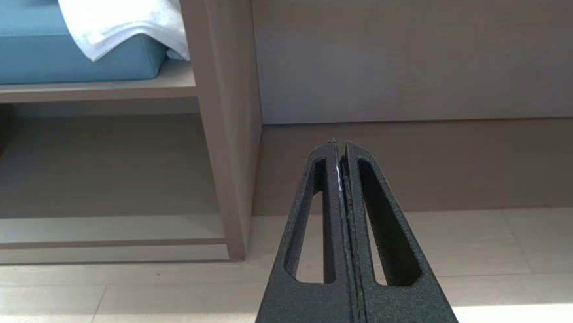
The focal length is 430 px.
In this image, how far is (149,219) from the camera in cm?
95.0

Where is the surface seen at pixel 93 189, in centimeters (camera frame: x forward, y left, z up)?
(103.3, 45.9, -6.6)

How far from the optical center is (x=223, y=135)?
0.735m

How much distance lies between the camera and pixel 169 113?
126.6 cm

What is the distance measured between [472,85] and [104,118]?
107.9cm

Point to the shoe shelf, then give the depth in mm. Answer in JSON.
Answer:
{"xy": [79, 177], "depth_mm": 1070}

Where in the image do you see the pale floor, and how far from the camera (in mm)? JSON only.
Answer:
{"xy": [536, 248], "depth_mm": 915}

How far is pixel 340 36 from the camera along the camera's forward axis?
1.160m

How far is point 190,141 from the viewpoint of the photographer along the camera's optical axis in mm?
1157

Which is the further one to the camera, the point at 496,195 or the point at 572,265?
the point at 496,195

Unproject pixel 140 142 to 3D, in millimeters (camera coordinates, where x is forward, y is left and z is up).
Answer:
(1164, 389, 52)

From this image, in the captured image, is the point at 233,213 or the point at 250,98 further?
the point at 250,98

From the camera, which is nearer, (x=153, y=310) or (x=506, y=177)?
(x=153, y=310)

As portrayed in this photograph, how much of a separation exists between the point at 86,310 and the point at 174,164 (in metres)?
0.391

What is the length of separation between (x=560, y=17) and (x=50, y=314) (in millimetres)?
1407

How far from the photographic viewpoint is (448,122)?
129.1 centimetres

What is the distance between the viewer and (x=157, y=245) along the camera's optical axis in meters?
0.905

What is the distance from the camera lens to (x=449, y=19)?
3.678 feet

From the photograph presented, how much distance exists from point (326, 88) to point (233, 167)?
54.6cm
